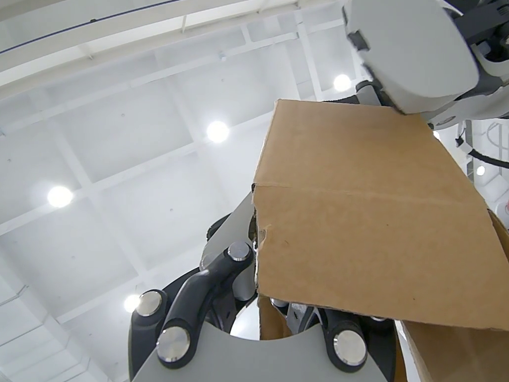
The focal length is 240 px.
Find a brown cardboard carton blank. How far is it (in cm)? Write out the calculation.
Pixel: (370, 220)
Edge pixels: (253, 200), (491, 223)
Apparent span = √((491 − 253)² + (223 − 200)²) = 239 px
Physical span ≈ 7.6 cm
Depth = focal length × physical span ÷ apparent span = 240 × 7.6 ÷ 239 = 7.6 cm
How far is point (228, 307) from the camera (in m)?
0.087
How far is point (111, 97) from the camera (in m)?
2.826
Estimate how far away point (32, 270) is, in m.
3.402
